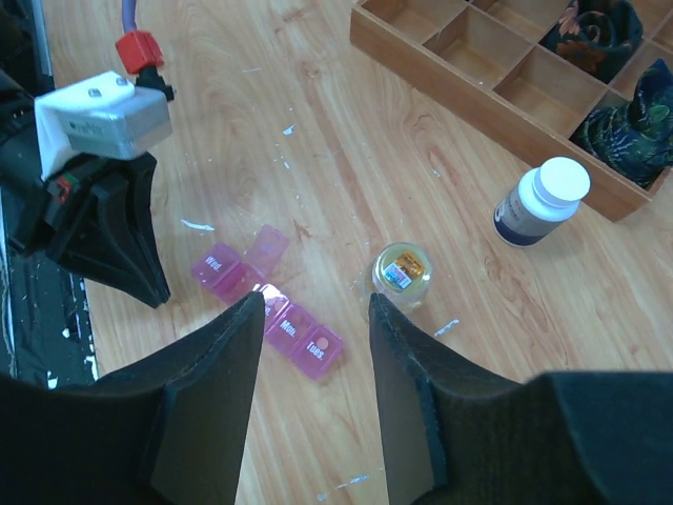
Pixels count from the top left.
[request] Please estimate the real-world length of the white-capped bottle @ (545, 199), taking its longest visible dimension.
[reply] 4 inches.
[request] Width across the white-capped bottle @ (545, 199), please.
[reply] 2 inches.
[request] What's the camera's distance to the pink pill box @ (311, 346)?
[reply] 13 inches.
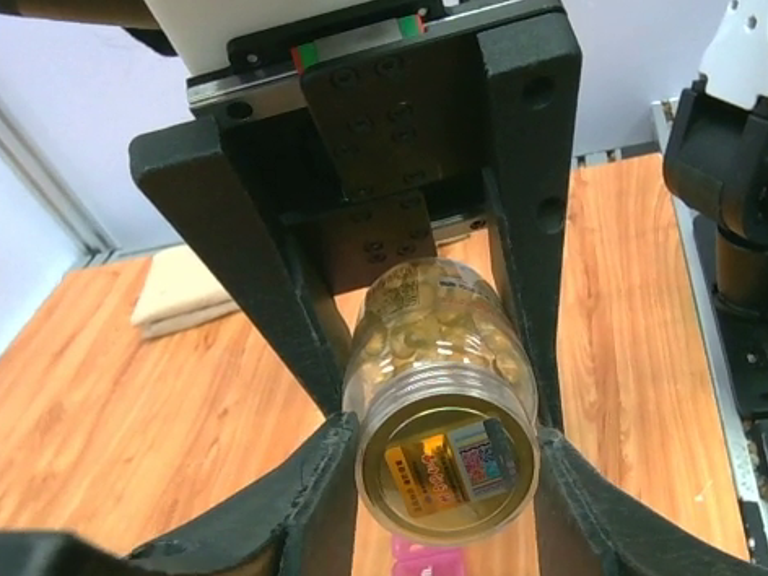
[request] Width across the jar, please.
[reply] 2 inches.
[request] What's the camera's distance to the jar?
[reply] 5 inches.
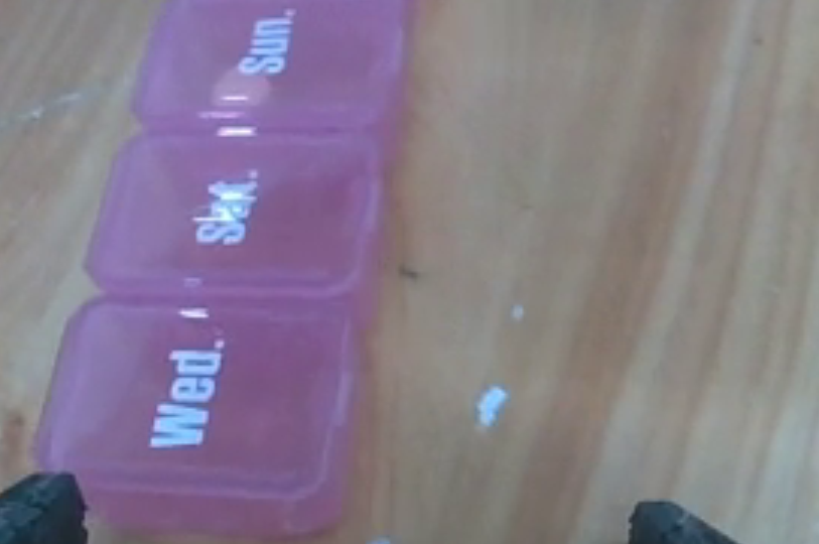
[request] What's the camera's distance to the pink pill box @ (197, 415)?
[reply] 6 inches.
